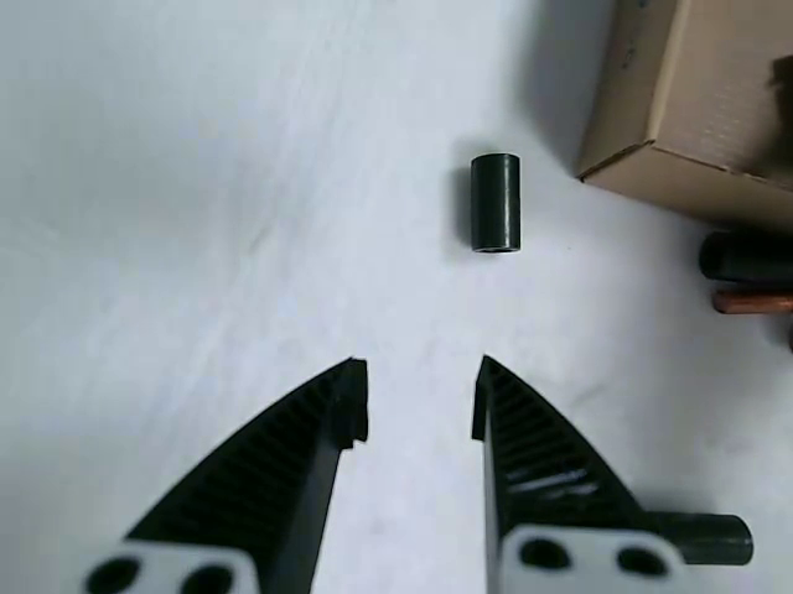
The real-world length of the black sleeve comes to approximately 0.037 m.
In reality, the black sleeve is 0.018 m wide.
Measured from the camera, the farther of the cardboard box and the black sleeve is the cardboard box.
